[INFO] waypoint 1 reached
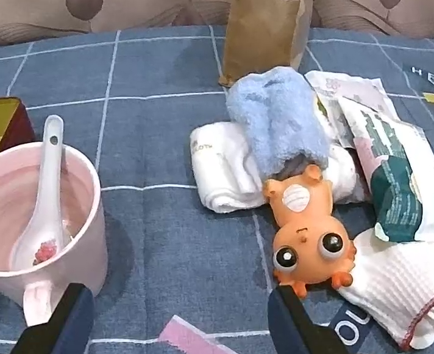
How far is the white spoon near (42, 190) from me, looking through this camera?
It's roughly 0.218 m from the lens.

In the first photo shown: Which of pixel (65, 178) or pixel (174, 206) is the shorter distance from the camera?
pixel (65, 178)

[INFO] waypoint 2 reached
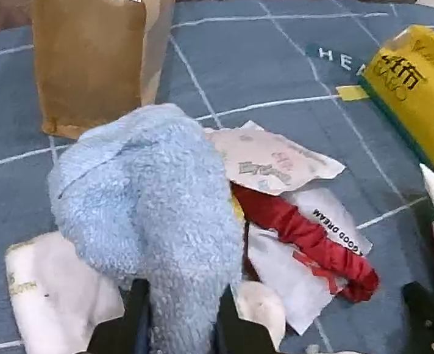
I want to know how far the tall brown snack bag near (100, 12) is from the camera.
Looks like 0.172 m.

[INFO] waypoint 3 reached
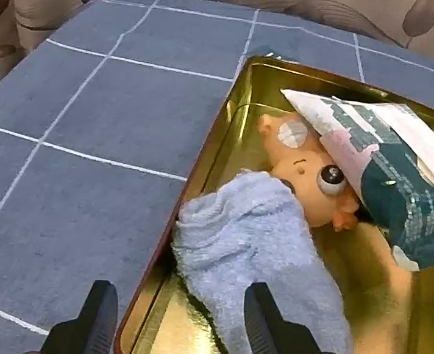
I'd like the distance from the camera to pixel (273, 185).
0.190 m from the camera.

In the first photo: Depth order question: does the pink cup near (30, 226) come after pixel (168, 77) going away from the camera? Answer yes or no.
No.

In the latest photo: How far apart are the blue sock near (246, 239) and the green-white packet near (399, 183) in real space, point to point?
That's roughly 0.077 m.

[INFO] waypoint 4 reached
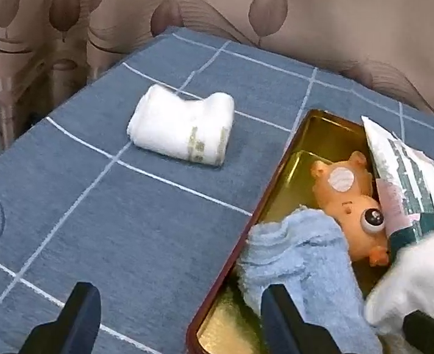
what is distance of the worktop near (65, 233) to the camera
About 0.235 m from the camera.

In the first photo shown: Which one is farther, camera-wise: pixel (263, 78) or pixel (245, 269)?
It's pixel (263, 78).

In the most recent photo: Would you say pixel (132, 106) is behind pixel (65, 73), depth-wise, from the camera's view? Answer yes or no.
No.

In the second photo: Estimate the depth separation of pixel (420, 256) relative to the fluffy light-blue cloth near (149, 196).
Roughly 0.130 m.

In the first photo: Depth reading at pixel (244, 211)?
About 0.286 m.

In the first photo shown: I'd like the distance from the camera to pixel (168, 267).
0.248 m or so.

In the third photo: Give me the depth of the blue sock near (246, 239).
About 0.178 m from the camera.

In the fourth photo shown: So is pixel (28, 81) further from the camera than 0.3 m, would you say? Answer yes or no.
Yes.

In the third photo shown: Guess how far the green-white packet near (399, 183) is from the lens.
Around 0.155 m.

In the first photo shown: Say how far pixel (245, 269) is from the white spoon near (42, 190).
Close to 0.145 m.

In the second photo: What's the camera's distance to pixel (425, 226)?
0.276 m, roughly.

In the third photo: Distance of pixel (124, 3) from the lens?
I'd say 0.417 m.

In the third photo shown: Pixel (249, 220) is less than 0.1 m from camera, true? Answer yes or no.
No.

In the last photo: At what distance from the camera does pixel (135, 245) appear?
Depth: 0.240 m.

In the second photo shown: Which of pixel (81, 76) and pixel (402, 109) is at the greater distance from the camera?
I'd go with pixel (402, 109).

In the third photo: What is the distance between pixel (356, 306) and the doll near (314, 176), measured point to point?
Roughly 0.080 m.

